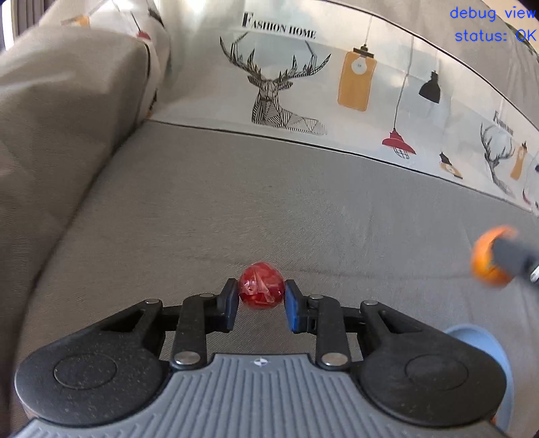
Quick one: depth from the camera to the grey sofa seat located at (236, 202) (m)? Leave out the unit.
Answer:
0.262
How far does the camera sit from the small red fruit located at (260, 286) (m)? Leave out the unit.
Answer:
0.141
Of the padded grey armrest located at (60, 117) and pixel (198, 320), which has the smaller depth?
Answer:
pixel (198, 320)
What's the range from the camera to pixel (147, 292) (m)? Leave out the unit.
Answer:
0.185
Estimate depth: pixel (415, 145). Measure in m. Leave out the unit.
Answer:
0.416
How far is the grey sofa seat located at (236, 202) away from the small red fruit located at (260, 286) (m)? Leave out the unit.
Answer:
0.137
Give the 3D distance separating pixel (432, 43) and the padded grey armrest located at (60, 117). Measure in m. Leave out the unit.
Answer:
0.586
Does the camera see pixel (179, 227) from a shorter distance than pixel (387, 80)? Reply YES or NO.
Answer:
YES
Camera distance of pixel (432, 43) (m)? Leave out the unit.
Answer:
0.307
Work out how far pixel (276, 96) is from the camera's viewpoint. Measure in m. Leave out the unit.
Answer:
0.382
